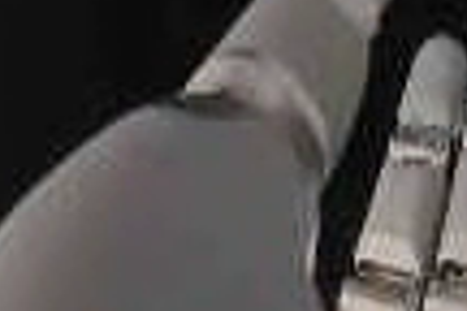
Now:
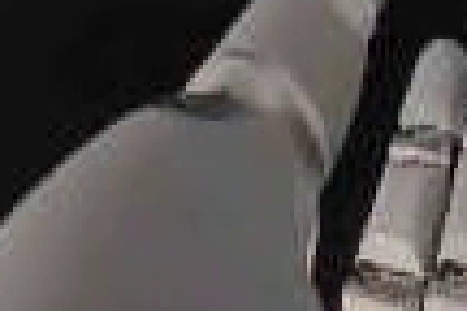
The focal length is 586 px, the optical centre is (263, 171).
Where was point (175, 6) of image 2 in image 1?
out of view
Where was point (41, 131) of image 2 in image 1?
[62, 109]
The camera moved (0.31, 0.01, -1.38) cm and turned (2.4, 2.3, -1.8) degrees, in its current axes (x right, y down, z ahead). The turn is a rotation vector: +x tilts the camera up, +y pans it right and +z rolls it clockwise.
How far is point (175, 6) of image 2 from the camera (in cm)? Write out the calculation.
In image 1: out of view, so can't triangulate
Depth by eye ~ 73.2 cm
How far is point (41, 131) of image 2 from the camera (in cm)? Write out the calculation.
In image 1: (62, 109)
Lens distortion: too large to triangulate
Depth by eye ~ 76.3 cm
